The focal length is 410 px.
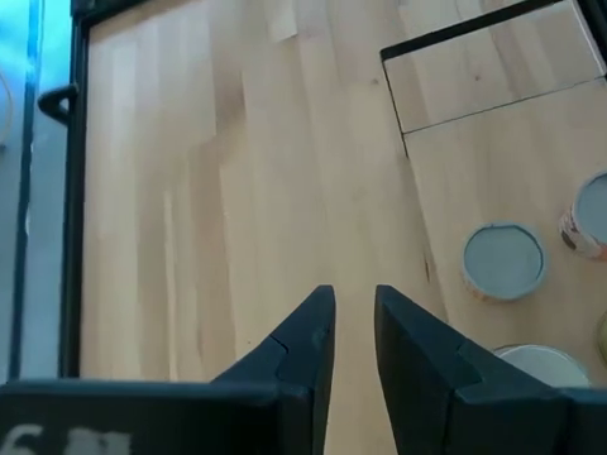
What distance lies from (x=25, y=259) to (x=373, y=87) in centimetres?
197.0

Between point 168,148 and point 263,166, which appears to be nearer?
point 263,166

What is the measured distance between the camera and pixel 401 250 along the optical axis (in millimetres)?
456

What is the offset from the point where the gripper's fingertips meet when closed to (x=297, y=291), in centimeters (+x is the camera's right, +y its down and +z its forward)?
(-2.0, 5.6, 37.8)

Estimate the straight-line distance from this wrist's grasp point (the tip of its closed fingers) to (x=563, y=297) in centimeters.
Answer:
32.9

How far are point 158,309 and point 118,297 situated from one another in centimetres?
7.2

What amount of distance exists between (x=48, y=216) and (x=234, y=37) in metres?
1.70

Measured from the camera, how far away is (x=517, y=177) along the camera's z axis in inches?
15.42

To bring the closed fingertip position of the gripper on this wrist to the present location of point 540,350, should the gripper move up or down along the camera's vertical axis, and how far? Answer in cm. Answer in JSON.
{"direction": "down", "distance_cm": 6.2}

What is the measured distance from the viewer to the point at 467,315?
14.77 inches

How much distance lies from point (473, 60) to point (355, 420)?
0.44 m

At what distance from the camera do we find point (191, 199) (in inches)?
22.69

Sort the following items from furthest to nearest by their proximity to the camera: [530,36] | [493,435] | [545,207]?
[530,36]
[545,207]
[493,435]

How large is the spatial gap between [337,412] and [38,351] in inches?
69.15

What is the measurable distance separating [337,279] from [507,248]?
19.7 cm

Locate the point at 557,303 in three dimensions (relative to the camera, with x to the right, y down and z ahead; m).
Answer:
(0.224, 0.068, 0.353)

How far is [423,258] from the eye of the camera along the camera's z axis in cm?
44.6

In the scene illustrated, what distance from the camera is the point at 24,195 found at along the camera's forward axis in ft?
6.64

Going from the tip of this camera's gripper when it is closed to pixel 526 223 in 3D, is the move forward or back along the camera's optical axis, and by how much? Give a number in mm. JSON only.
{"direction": "forward", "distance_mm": 270}

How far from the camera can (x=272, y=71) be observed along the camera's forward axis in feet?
1.93

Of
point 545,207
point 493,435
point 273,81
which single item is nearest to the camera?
point 493,435

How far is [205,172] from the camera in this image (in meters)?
0.58

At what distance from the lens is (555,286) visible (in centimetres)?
35.7

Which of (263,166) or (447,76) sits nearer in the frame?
(447,76)

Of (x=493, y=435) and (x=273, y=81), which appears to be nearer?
(x=493, y=435)

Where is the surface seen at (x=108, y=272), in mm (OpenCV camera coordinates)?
(-281, 65, 593)

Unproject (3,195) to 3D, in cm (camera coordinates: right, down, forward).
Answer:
(-151.0, -16.2, 208.2)
